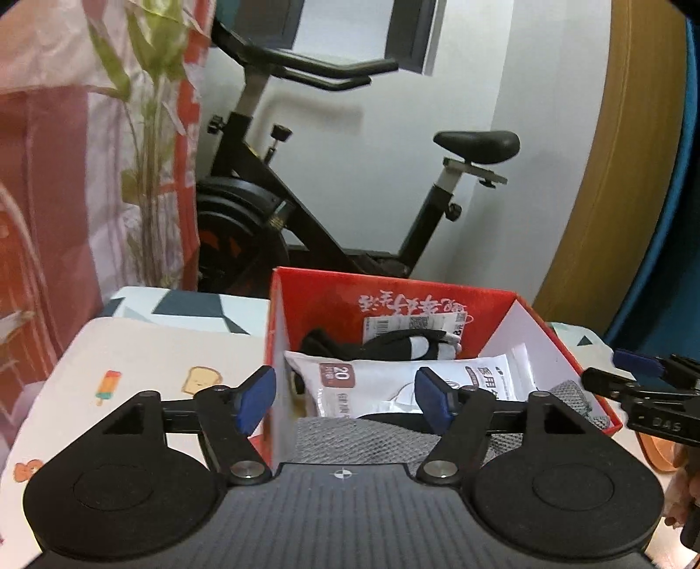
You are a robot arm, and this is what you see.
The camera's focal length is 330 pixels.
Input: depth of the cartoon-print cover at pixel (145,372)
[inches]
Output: Approximately 12.7 in.
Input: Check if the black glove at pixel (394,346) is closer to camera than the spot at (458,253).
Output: Yes.
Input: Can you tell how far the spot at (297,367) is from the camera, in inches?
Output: Approximately 11.3 in.
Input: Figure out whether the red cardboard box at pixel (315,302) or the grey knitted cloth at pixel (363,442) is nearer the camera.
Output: The grey knitted cloth.
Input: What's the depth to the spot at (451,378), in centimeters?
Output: Approximately 31.3 cm.
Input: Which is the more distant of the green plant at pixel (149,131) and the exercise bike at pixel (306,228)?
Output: The exercise bike.
